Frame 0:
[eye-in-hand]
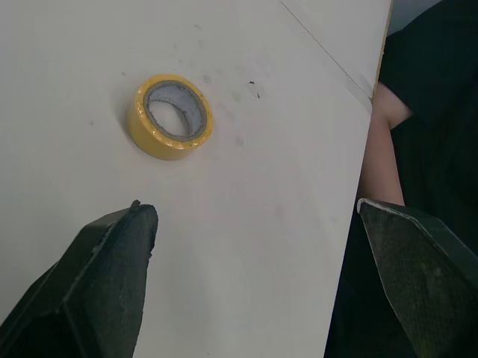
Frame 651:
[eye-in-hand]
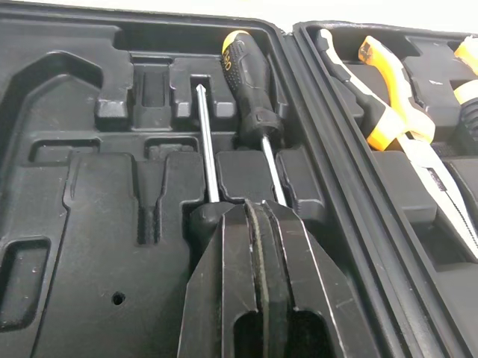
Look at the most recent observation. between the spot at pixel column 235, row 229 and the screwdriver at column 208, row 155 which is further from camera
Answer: The screwdriver at column 208, row 155
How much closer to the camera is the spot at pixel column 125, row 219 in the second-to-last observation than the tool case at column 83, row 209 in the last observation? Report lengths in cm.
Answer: 2.6 centimeters
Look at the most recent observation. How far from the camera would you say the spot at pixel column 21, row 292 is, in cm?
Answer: 9.8 centimeters
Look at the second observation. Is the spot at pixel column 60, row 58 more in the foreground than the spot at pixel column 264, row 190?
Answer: No
